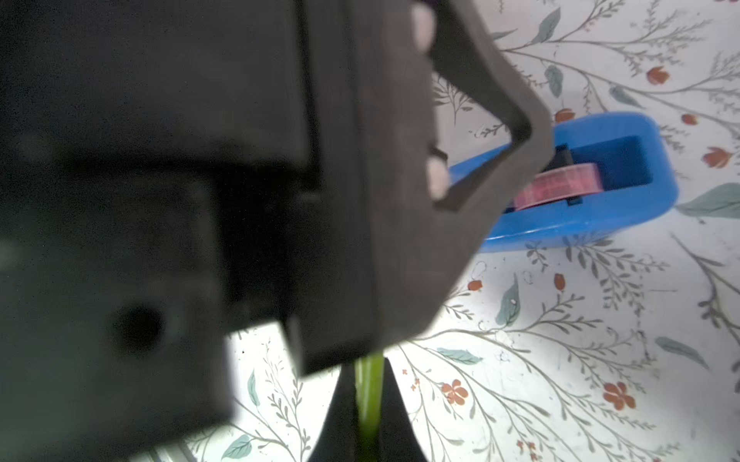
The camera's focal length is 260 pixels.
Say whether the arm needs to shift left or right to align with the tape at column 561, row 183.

Right.

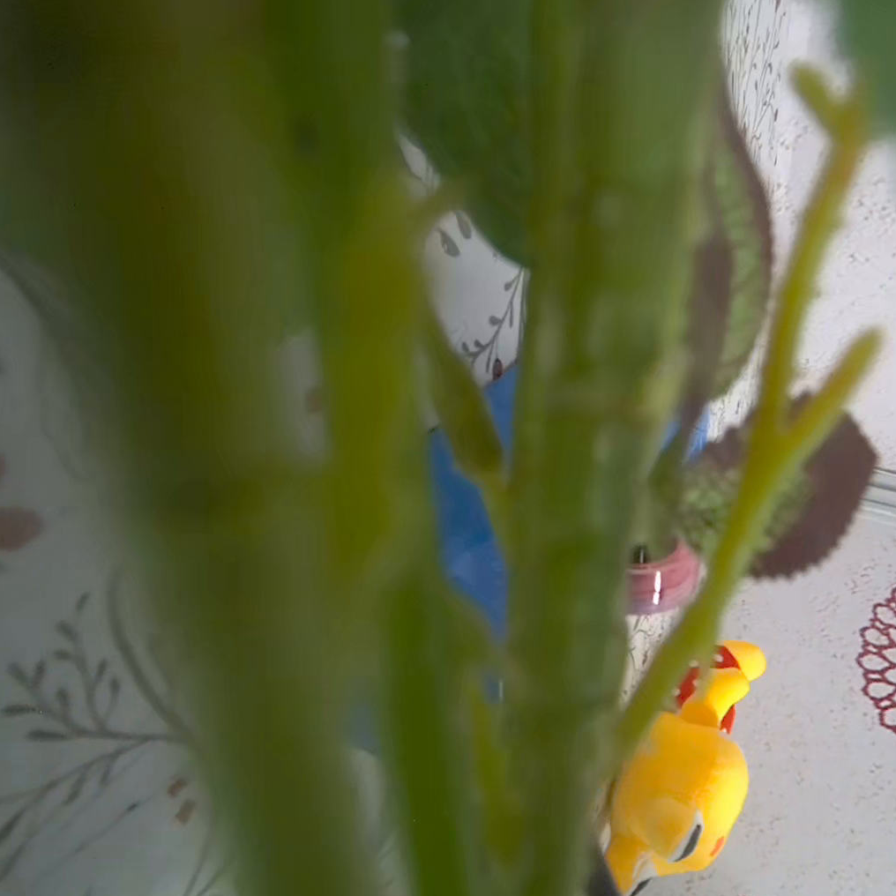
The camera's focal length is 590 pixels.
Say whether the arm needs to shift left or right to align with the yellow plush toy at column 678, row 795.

Right.

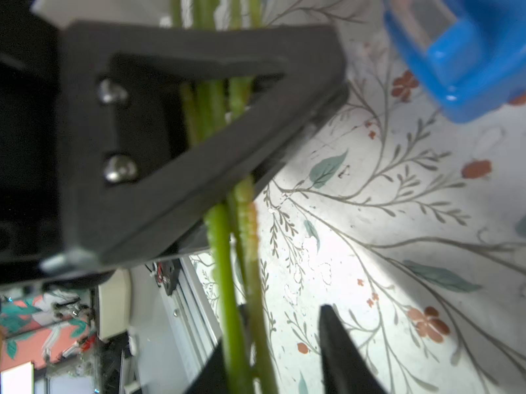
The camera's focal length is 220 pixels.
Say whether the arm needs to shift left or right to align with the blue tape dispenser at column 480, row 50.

Right.

